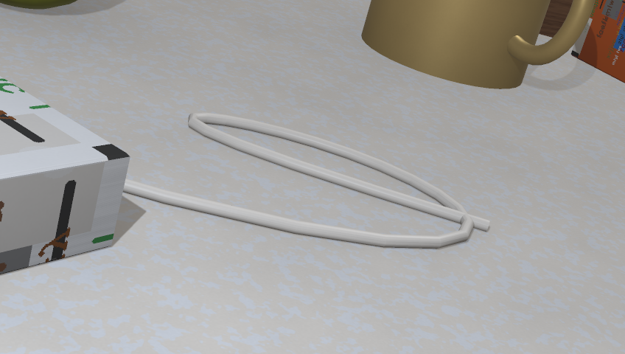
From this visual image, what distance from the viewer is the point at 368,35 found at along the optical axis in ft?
1.873

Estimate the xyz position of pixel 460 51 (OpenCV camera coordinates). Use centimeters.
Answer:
(7.4, -6.3, 54.2)

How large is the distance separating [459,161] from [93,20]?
0.578 ft

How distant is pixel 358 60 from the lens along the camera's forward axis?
1.766 feet

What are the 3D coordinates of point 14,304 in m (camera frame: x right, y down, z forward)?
(-0.070, 0.030, 0.253)

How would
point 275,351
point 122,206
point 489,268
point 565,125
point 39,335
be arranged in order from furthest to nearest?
1. point 565,125
2. point 489,268
3. point 122,206
4. point 275,351
5. point 39,335

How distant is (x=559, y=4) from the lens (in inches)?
138.80

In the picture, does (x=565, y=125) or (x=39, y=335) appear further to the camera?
(x=565, y=125)

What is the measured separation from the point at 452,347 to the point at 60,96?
17.5cm

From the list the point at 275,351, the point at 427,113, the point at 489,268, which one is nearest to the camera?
the point at 275,351

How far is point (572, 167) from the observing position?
46.6cm

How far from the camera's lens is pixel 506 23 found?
0.540m

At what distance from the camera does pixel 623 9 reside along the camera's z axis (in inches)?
25.61

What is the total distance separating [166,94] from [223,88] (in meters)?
0.033

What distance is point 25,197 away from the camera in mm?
258

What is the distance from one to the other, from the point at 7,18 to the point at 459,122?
201 mm

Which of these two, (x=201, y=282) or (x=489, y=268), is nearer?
(x=201, y=282)

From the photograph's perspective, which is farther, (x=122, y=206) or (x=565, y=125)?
(x=565, y=125)

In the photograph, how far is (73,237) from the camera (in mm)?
277

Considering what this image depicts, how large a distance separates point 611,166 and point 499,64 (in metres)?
0.094

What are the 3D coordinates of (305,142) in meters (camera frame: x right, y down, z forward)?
(-0.003, -0.013, 0.402)

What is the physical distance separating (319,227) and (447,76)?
23.7 cm

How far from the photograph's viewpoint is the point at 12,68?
0.398 metres
